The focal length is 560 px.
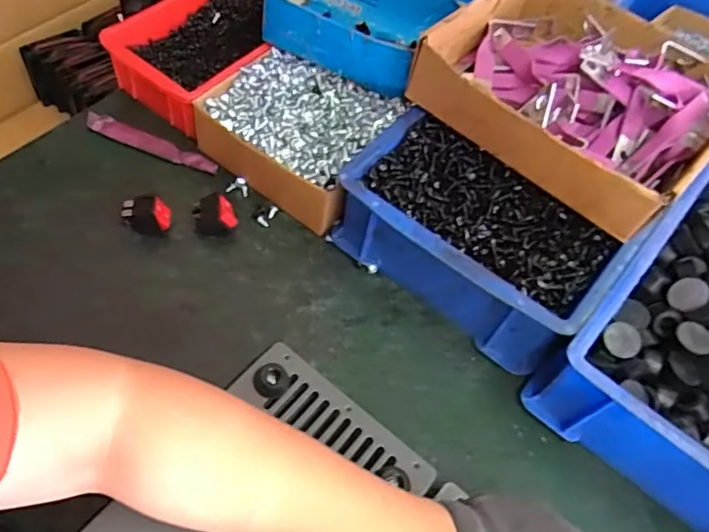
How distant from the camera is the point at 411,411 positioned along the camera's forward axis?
0.428 metres

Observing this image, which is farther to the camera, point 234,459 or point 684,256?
point 684,256

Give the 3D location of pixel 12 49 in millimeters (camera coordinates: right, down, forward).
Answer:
(-489, -310, 767)

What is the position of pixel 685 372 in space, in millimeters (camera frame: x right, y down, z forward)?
(227, 75, 418)

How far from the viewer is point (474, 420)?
1.413 feet

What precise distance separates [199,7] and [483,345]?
45.5 cm

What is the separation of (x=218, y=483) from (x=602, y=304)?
282 mm

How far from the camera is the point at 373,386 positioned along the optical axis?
0.434m

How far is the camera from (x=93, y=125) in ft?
1.747

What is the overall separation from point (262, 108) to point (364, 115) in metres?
0.094

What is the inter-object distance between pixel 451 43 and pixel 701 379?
31.5 cm

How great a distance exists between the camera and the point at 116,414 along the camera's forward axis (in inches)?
10.35

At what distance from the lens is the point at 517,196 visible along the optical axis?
47.7cm

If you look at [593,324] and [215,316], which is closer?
[593,324]

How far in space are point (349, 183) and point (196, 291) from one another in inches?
6.02

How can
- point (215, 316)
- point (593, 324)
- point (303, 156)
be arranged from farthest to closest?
point (303, 156)
point (215, 316)
point (593, 324)

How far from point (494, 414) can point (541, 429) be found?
3.5cm

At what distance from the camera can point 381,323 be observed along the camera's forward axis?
46.5 centimetres

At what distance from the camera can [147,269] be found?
46.0cm

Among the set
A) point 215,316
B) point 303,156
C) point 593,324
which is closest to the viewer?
point 593,324

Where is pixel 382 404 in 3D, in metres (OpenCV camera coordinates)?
(0.020, 0.105, 0.427)

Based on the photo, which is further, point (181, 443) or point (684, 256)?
point (684, 256)

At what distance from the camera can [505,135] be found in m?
0.447
